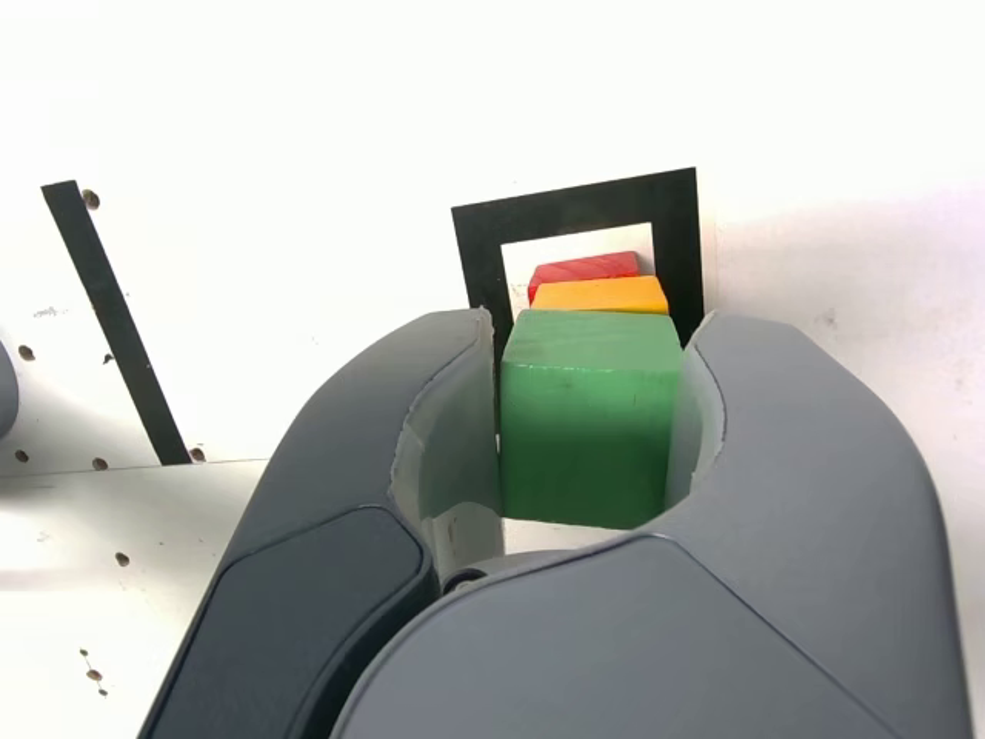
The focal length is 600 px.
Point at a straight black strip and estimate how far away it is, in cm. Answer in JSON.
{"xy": [116, 314], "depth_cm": 29.6}
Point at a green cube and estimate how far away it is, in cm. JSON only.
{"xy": [591, 413], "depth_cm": 11.6}
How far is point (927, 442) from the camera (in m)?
0.253
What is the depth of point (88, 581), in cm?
37.4
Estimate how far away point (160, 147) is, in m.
0.260
